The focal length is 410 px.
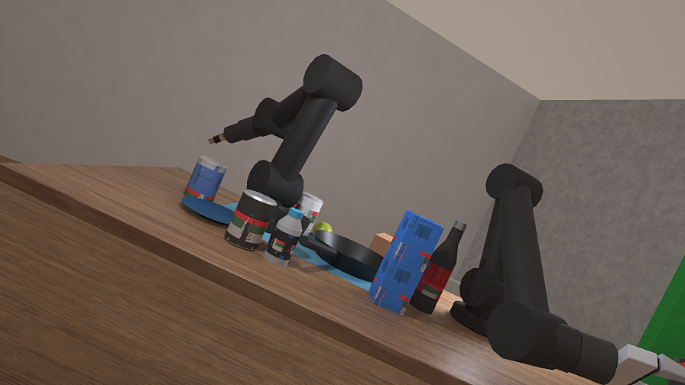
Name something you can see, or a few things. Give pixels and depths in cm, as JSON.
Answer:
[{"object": "bottle", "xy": [438, 271], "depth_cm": 96.8}, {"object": "plate", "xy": [209, 210], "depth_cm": 99.8}, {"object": "box", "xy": [404, 262], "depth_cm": 86.4}, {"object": "pan", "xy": [342, 259], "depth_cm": 99.3}]

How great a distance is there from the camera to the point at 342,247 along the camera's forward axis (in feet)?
3.932

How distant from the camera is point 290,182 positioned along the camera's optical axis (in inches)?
41.98

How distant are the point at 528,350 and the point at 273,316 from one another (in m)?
2.006

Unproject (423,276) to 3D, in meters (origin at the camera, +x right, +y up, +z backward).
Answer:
(0.196, -0.201, -0.989)

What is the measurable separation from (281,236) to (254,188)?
27.3cm

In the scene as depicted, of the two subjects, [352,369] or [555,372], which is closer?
[555,372]

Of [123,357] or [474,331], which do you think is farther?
[123,357]

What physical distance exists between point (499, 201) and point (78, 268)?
199.6 centimetres

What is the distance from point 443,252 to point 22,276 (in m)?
1.813

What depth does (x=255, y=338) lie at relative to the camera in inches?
84.12

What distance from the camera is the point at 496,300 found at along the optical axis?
3.309 ft

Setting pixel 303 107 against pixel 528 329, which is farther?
pixel 303 107

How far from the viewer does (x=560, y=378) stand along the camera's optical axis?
0.944m

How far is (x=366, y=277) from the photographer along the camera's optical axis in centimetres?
101.4

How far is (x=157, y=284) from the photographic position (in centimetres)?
222.8

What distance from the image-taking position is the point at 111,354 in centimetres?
154.9

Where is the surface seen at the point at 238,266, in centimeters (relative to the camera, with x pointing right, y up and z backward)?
(-18.4, -13.2, -72.6)
